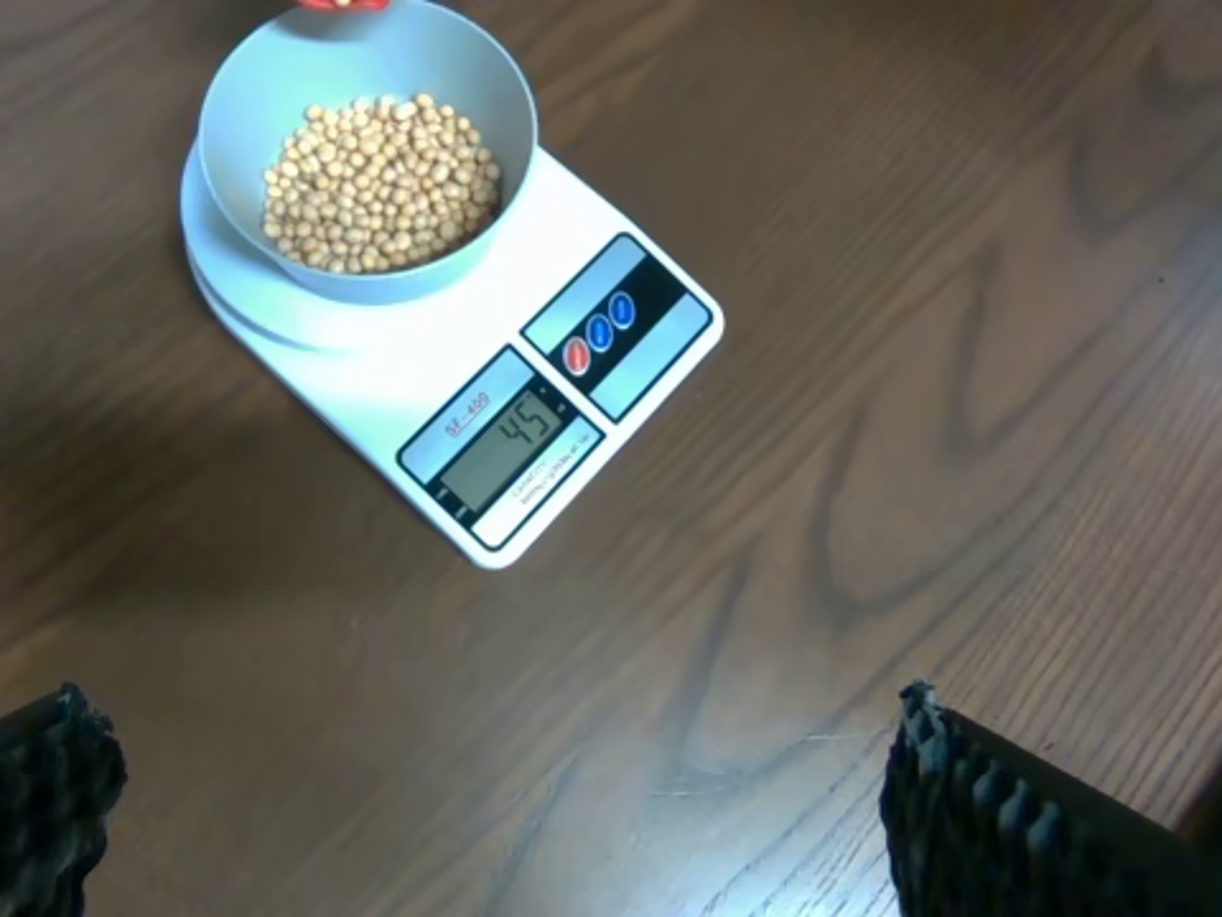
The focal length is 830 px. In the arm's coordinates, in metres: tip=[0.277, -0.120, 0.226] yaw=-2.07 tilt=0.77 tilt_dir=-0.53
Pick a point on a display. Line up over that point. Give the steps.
Display: at (528, 424)
Spot straight below the gripper: (479, 733)
Error right in the picture ≈ 0.017 m
Error up in the picture ≈ 0.120 m
Picture right, in the arm's axes = (cos(yaw), sin(yaw)) = (cos(-2.07), sin(-2.07)) = (-0.479, -0.878)
Picture up, in the arm's axes = (-sin(yaw), cos(yaw)) = (0.878, -0.479)
Move = error right × picture right + error up × picture up = 0.017 × (-0.479, -0.878) + 0.120 × (0.878, -0.479) = (0.097, -0.072) m
Goal = tip + move = (0.277, -0.120) + (0.097, -0.072) = (0.374, -0.192) m
Distance to move = √(0.097² + (-0.072)²) = 0.121 m
Lined up to begin with (within 0.02 m)? 0.121 ≥ 0.02, so no
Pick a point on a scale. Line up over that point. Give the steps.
Scale: at (487, 385)
Spot straight below the gripper: (479, 733)
Error right in the picture ≈ 0.000 m
Error up in the picture ≈ 0.133 m
Picture right, in the arm's axes = (cos(yaw), sin(yaw)) = (cos(-2.07), sin(-2.07)) = (-0.479, -0.878)
Picture up, in the arm's axes = (-sin(yaw), cos(yaw)) = (0.878, -0.479)
Move = error right × picture right + error up × picture up = 0.000 × (-0.479, -0.878) + 0.133 × (0.878, -0.479) = (0.117, -0.064) m
Goal = tip + move = (0.277, -0.120) + (0.117, -0.064) = (0.394, -0.184) m
Distance to move = √(0.117² + (-0.064)²) = 0.133 m
Lined up to begin with (within 0.02 m)? 0.133 ≥ 0.02, so no
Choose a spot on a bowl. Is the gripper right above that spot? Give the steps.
Bowl: at (316, 59)
Spot straight below the gripper: (479, 733)
Error right in the picture ≈ -0.070 m
Error up in the picture ≈ 0.249 m
Picture right, in the arm's axes = (cos(yaw), sin(yaw)) = (cos(-2.07), sin(-2.07)) = (-0.479, -0.878)
Picture up, in the arm's axes = (-sin(yaw), cos(yaw)) = (0.878, -0.479)
Move = error right × picture right + error up × picture up = -0.070 × (-0.479, -0.878) + 0.249 × (0.878, -0.479) = (0.252, -0.058) m
Goal = tip + move = (0.277, -0.120) + (0.252, -0.058) = (0.529, -0.178) m
Distance to move = √(0.252² + (-0.058)²) = 0.259 m
Lined up (within 0.02 m)? 0.259 ≥ 0.02, so no
